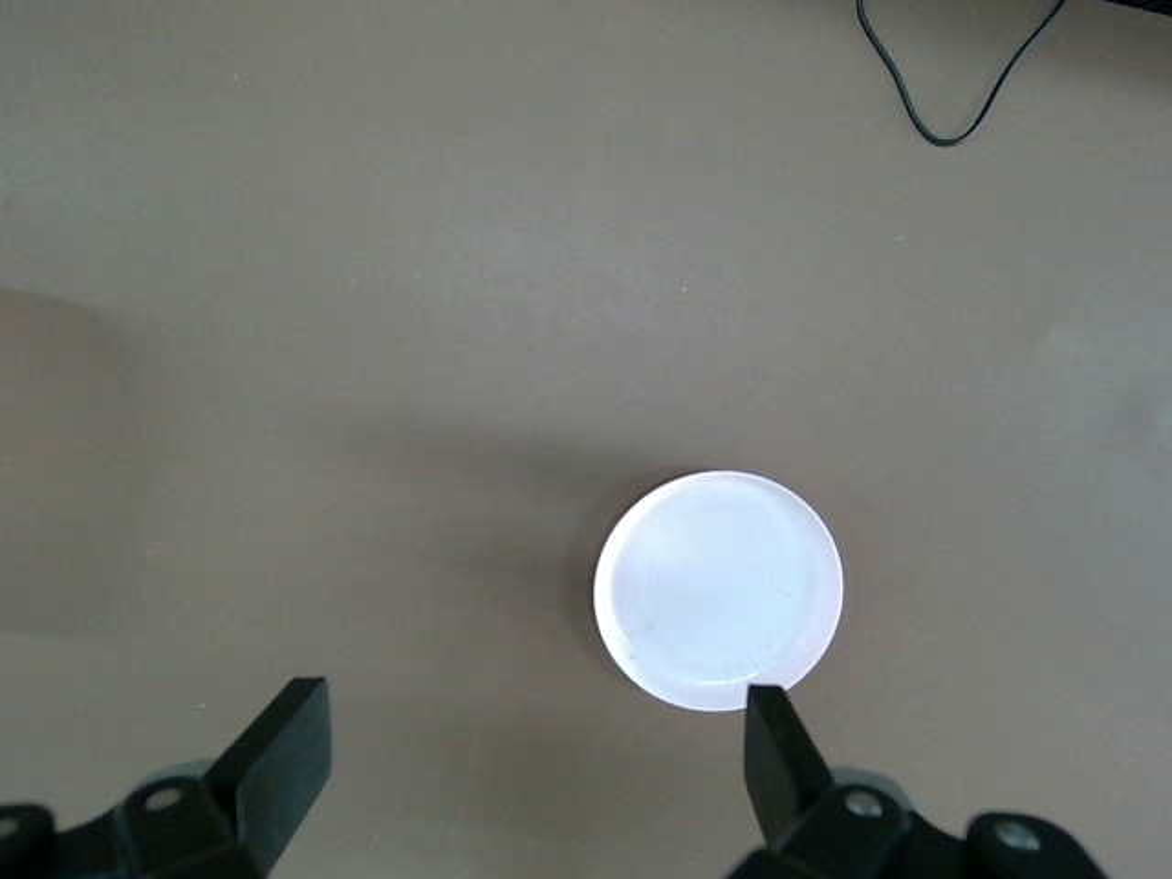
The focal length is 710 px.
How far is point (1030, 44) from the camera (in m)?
0.494
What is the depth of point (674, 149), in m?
0.502
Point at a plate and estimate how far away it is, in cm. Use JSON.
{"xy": [718, 577], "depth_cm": 53.4}
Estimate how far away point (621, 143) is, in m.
0.502
